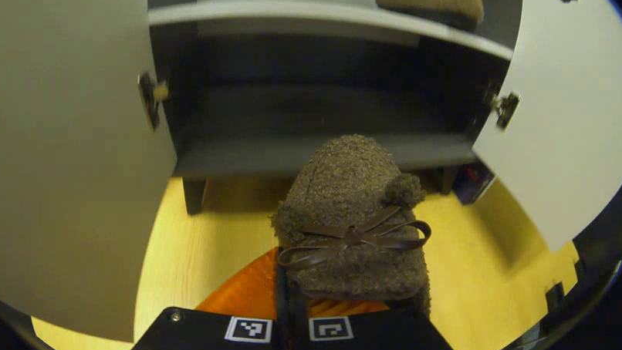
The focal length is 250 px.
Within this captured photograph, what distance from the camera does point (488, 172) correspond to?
328 mm

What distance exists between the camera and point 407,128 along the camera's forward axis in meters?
0.359

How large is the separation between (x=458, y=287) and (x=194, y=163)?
16.20 inches

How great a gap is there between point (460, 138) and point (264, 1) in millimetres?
361

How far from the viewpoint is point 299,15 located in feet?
0.523

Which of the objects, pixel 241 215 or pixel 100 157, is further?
pixel 241 215

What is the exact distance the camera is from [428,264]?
31.8 cm

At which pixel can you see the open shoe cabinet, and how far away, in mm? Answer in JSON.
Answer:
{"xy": [290, 153], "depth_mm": 293}

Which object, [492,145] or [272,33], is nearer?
[492,145]

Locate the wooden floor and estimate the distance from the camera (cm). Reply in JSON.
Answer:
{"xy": [182, 254], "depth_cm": 29.0}

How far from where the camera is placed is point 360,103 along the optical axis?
40.9 cm

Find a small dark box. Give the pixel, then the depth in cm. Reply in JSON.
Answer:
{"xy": [475, 180], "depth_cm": 35.6}

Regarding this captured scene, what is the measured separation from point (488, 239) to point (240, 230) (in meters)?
0.440

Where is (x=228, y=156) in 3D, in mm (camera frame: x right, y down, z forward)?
(-96, -24, 274)

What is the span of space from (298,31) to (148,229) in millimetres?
418

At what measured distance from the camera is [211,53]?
1.221 feet

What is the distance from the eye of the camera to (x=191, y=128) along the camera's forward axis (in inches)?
11.71

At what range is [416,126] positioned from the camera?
1.200ft

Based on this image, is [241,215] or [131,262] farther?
[241,215]

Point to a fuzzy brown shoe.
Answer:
[348, 207]

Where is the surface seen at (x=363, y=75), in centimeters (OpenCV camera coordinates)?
(11.0, -22.7, 45.4)
